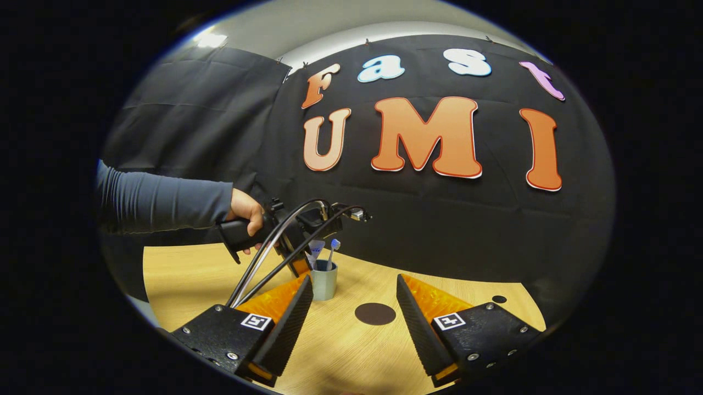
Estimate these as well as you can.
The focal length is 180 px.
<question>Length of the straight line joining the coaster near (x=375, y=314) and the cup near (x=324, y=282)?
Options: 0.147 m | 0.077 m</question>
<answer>0.147 m</answer>
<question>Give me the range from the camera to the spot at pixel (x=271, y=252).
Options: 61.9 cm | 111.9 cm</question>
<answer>61.9 cm</answer>
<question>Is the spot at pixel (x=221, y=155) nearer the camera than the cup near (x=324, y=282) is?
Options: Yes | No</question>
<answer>No</answer>
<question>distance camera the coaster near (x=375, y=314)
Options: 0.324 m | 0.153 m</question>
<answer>0.324 m</answer>
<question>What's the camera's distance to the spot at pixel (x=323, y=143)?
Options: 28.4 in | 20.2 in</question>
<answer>28.4 in</answer>
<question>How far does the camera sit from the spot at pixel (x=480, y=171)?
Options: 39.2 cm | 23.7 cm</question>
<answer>39.2 cm</answer>
